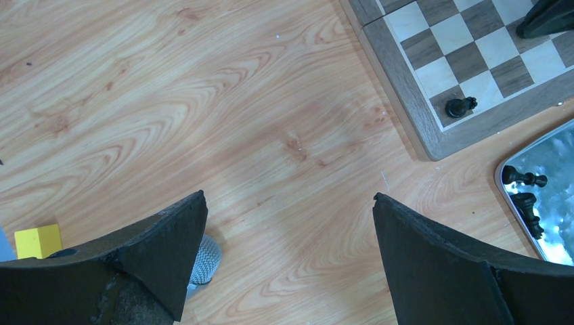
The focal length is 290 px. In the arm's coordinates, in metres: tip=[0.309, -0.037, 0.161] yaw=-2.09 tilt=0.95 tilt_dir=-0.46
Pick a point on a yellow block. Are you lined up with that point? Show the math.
Yellow block: at (37, 240)
Going straight down, the gripper lands at: (302, 190)
Offset right in the picture ≈ -0.262 m
Offset up in the picture ≈ -0.051 m
Picture right, in the arm's axes = (cos(yaw), sin(yaw)) = (cos(-2.09), sin(-2.09)) = (-0.496, -0.868)
Picture up, in the arm's axes = (-sin(yaw), cos(yaw)) = (0.868, -0.496)
Move = offset right · picture right + offset up · picture up = -0.262 · (-0.496, -0.868) + (-0.051) · (0.868, -0.496) = (0.086, 0.253) m
New position = tip + move = (0.309, -0.037) + (0.086, 0.253) = (0.395, 0.216) m
Length of the move = √(0.086² + 0.253²) = 0.267 m
Lined up (within 0.02 m)? 0.267 ≥ 0.02, so no
